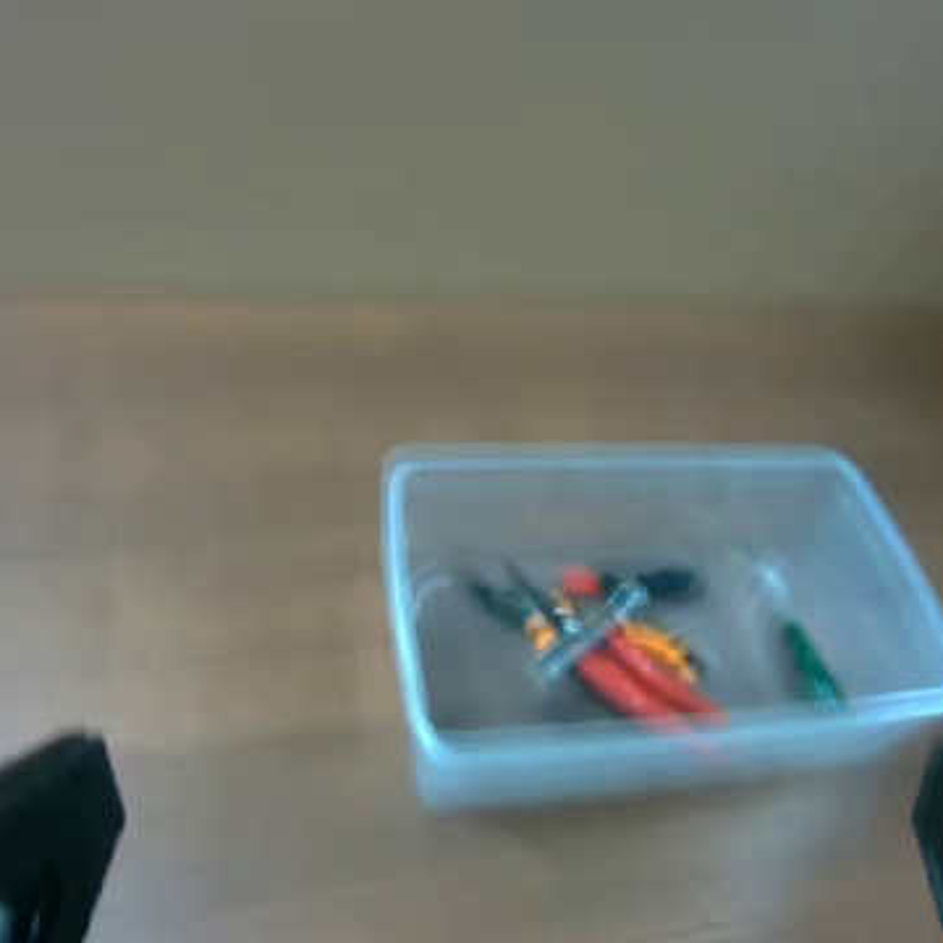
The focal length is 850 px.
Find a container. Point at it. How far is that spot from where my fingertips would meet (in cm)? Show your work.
Where the fingertips would meet: at (514, 775), depth ~ 9.5 cm
Container: at (763, 514), depth ~ 59.2 cm
Forward = object depth - fingertip depth = 59.2 - 9.5 = 49.7 cm
Right of the fingertips ~ 16.9 cm
Down from the fingertips ~ -0.6 cm
Total distance = sqrt(forward**2 + right**2 + down**2) = sqrt(49.7**2 + 16.9**2 + (-0.6)**2) = 52.5 cm
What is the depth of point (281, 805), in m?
0.440
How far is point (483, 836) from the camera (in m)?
0.451
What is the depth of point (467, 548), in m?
0.549
